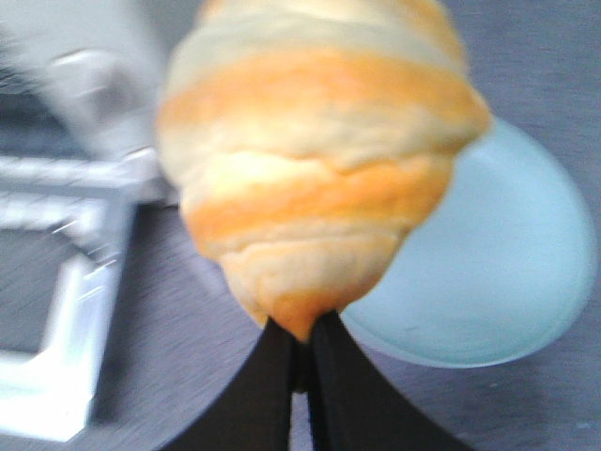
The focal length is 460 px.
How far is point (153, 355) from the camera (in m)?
0.31
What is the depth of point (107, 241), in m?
0.31
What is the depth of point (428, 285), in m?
0.32
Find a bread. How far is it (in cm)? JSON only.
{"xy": [314, 160], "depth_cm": 9.8}
